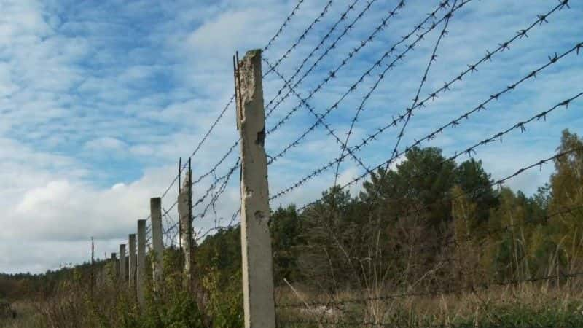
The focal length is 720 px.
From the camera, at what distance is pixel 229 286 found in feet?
22.5

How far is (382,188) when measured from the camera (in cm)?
458

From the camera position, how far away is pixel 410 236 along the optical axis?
553 cm

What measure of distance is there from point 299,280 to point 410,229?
3.22 m

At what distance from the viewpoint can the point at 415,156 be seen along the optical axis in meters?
6.32

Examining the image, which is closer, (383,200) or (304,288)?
(383,200)

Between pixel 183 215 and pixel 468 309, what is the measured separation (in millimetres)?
3021

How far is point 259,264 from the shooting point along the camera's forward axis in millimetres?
4348

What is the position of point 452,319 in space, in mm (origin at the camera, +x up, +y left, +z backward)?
(-1419, -1472, -6609)

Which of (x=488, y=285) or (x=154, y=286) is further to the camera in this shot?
(x=154, y=286)

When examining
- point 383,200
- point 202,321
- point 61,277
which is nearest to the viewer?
point 383,200

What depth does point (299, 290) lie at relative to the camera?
7.39 m

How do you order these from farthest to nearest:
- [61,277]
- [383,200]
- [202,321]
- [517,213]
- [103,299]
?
1. [517,213]
2. [61,277]
3. [103,299]
4. [202,321]
5. [383,200]

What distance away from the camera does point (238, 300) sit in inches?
254

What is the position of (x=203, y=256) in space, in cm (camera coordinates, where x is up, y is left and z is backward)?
(-89, 85, -701)

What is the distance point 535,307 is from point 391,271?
1.86 m

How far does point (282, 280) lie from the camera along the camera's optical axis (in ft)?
22.3

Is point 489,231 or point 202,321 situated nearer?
point 489,231

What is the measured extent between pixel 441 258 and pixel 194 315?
8.36 ft

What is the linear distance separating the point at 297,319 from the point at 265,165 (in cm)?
221

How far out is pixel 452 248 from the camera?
21.9 ft

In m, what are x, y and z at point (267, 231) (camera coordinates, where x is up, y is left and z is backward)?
(-0.41, 0.15, -4.44)

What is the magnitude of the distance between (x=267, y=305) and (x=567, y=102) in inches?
89.6
